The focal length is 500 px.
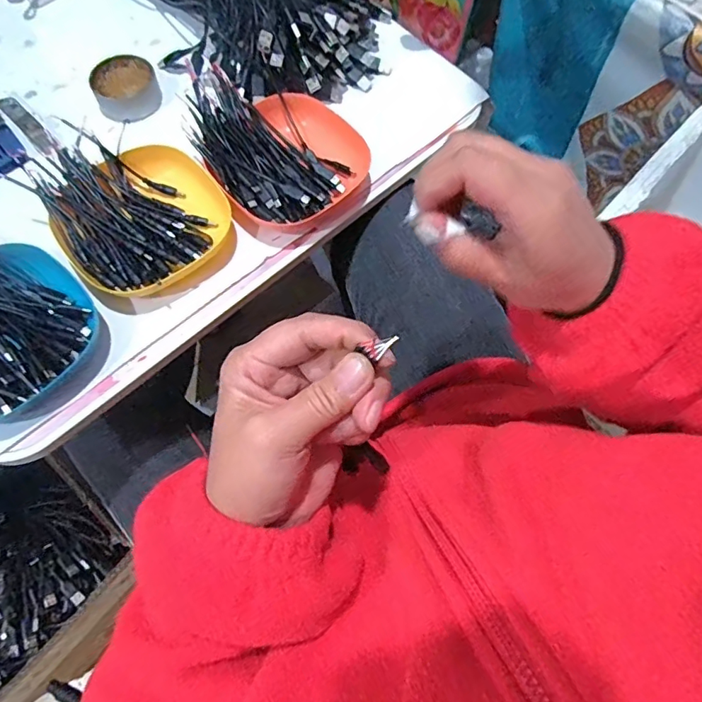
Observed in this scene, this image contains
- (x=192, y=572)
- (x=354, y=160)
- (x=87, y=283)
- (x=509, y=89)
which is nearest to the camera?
(x=192, y=572)

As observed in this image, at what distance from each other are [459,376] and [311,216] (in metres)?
0.198

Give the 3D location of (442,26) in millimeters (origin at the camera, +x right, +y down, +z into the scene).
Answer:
(165, -584, 898)

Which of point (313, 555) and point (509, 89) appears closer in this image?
point (313, 555)

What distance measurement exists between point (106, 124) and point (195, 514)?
1.452 ft

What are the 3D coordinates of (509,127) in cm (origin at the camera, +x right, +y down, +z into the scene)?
(26.9, -38.1, 85.0)

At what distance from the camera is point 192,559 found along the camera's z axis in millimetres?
228

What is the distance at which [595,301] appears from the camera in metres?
0.270

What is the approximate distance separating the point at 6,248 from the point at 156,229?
0.396ft

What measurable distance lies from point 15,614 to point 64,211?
0.492 meters

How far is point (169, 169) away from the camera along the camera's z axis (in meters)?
0.473

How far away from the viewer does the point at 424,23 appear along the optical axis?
913 millimetres

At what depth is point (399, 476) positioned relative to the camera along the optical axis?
1.092ft

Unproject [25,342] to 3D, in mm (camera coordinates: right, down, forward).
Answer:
(-253, -6, 388)

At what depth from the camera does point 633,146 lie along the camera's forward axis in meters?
0.746

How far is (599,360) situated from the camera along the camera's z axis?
0.930 feet

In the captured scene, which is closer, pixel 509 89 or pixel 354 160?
pixel 354 160

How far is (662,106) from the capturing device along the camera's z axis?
26.43 inches

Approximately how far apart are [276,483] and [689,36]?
68.9cm

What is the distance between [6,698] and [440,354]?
610 millimetres

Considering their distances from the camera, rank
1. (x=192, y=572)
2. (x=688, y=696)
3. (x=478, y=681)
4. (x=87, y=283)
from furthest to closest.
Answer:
1. (x=87, y=283)
2. (x=192, y=572)
3. (x=478, y=681)
4. (x=688, y=696)

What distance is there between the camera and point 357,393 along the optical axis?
0.728ft

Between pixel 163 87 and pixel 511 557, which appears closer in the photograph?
pixel 511 557
